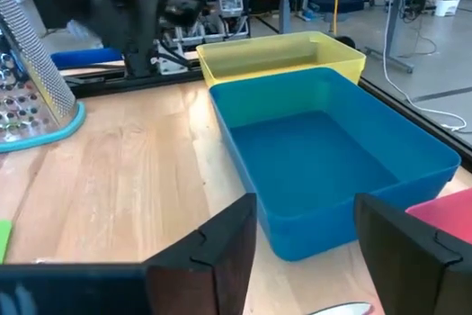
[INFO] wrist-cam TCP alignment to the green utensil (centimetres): left: 27.5 and down: 11.0
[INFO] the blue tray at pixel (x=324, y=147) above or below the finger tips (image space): above
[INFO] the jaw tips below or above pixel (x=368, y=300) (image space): above
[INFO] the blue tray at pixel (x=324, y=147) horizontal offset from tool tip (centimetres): right: 5.1
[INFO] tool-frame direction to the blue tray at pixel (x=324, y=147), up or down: down
